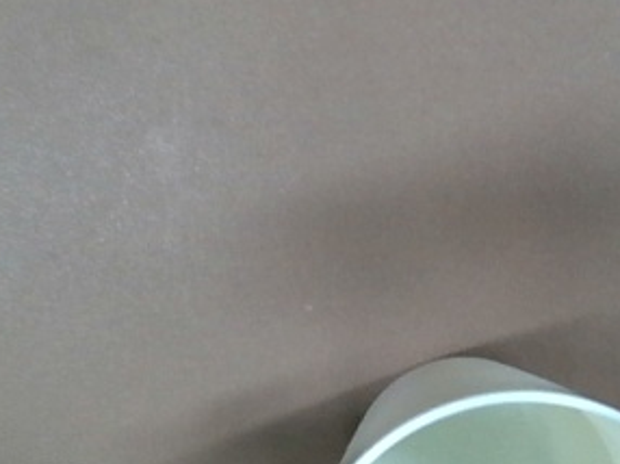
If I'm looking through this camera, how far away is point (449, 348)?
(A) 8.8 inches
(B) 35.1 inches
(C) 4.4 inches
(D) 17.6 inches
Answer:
(A)
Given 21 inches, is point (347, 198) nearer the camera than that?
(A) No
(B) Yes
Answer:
(B)
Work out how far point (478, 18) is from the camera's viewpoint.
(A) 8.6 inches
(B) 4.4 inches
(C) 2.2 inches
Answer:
(A)
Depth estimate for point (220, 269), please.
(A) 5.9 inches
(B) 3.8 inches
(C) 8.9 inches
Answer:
(C)
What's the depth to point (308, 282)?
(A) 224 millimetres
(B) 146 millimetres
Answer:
(A)
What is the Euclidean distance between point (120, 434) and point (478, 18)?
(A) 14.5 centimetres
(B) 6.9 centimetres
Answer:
(A)
